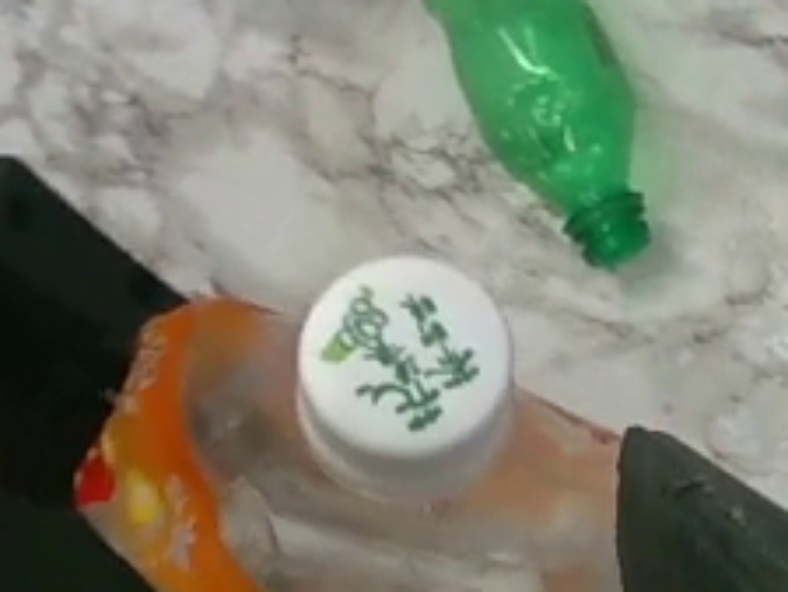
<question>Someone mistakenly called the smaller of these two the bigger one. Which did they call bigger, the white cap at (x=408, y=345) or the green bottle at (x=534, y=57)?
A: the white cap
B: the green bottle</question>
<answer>A</answer>
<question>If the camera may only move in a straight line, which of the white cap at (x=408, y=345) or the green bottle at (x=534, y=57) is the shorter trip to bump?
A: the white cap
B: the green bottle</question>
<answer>A</answer>
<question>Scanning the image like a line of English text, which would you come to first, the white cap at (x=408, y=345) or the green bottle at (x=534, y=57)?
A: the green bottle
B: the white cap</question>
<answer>B</answer>
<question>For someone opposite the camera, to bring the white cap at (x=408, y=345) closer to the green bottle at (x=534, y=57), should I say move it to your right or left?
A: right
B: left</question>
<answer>B</answer>
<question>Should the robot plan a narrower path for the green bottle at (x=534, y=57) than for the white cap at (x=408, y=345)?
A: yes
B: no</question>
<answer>B</answer>
